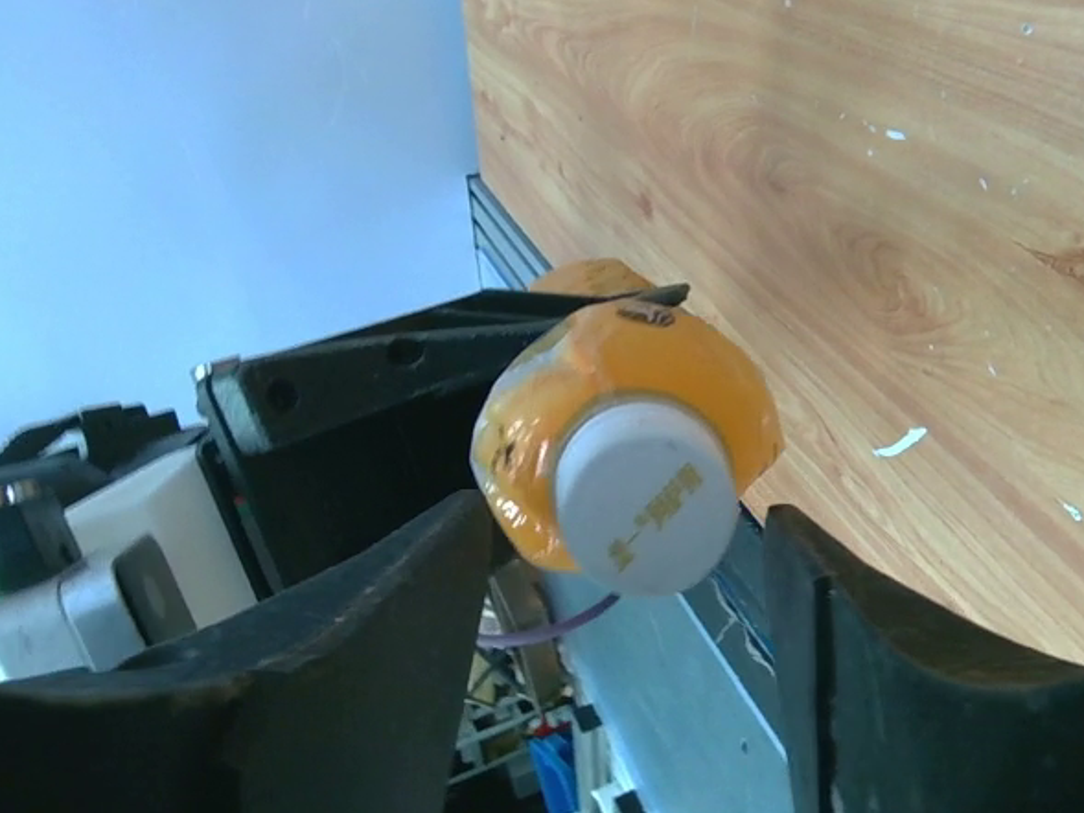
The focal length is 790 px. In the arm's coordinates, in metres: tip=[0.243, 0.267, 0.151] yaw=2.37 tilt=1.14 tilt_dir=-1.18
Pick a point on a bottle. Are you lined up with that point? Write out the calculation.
Bottle: at (626, 433)
Spot straight below the gripper: (773, 464)
Gap right in the image: about 0.012 m, ignoring height (the point only appears left of the landing spot because of the viewpoint)
Gap up in the image: about 0.024 m
Image right, in the arm's axes = (cos(yaw), sin(yaw)) = (cos(2.37), sin(2.37)) = (-0.717, 0.697)
Image up, in the arm's axes = (-sin(yaw), cos(yaw)) = (-0.697, -0.717)
Move = gap right * image right + gap up * image up = 0.012 * (-0.717, 0.697) + 0.024 * (-0.697, -0.717) = (-0.025, -0.009) m
New position = tip + move = (0.243, 0.267) + (-0.025, -0.009) = (0.218, 0.258) m
Distance to move = sqrt((-0.025)^2 + (-0.009)^2) = 0.027 m
Lined up (within 0.02 m)? 0.027 >= 0.02, so no
